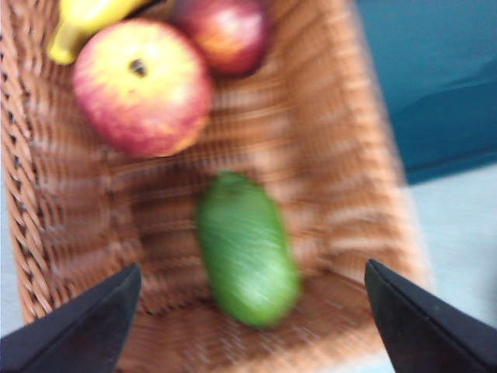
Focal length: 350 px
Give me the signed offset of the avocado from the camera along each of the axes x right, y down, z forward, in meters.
(-0.004, 0.032, 0.182)
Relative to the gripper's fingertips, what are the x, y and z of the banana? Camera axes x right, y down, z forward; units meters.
(-0.099, -0.122, 0.078)
